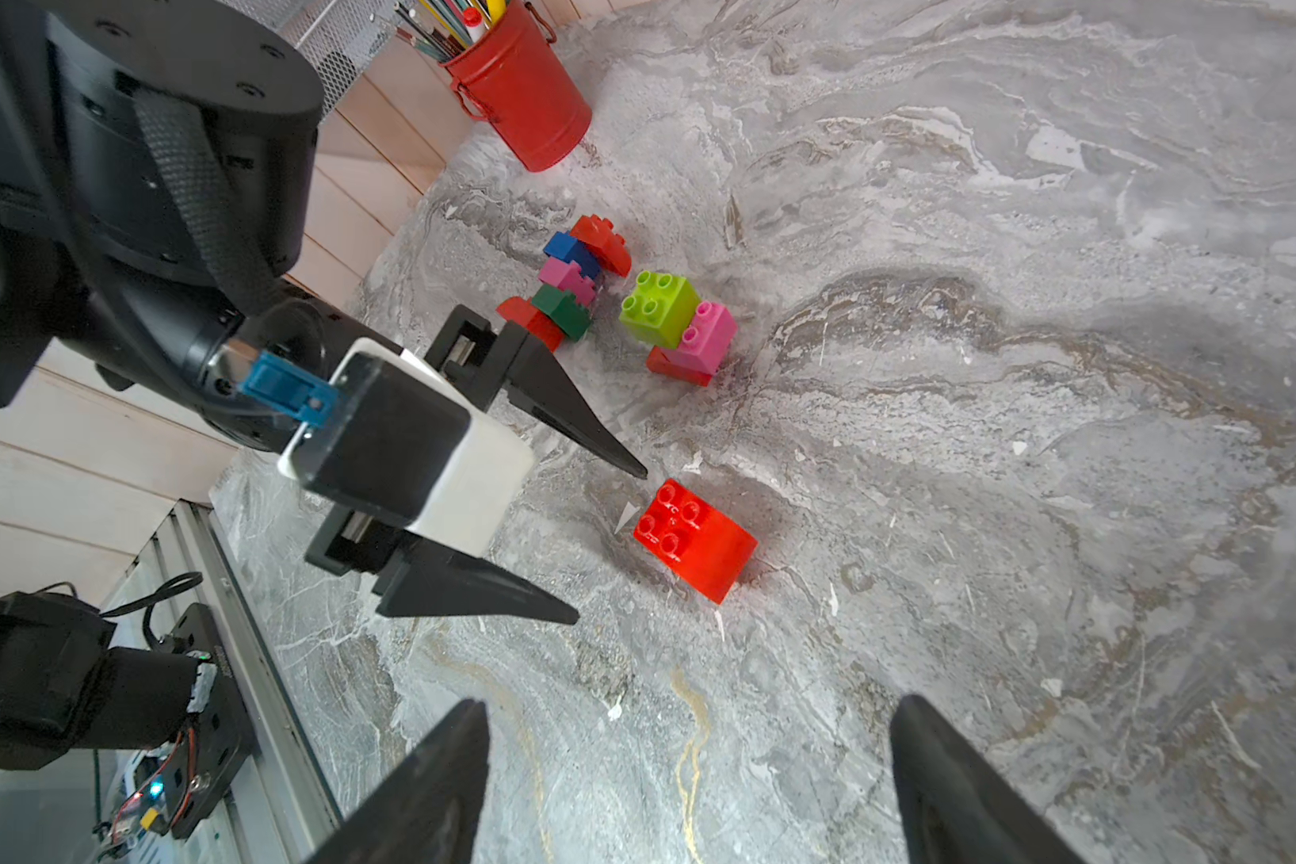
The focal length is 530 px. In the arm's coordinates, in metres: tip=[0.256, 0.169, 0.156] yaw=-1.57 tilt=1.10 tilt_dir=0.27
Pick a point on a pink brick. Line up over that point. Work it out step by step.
Pink brick: pixel (562, 272)
Going straight down, the gripper lands at: (873, 762)
Error right in the image: about -0.170 m
Error up in the image: about 0.296 m
Image right, in the arm's axes = (cos(yaw), sin(yaw)) = (cos(-1.57), sin(-1.57)) = (0.001, -1.000)
Image up, in the arm's axes = (-sin(yaw), cos(yaw)) = (1.000, 0.001)
Move = error right * image right + error up * image up = -0.170 * (0.001, -1.000) + 0.296 * (1.000, 0.001) = (0.296, 0.170) m
New position = tip + move = (0.256, 0.169) + (0.296, 0.170) = (0.552, 0.339) m
Distance to move = sqrt(0.296^2 + 0.170^2) = 0.341 m
Already lined up (within 0.02 m)? 0.341 >= 0.02, so no
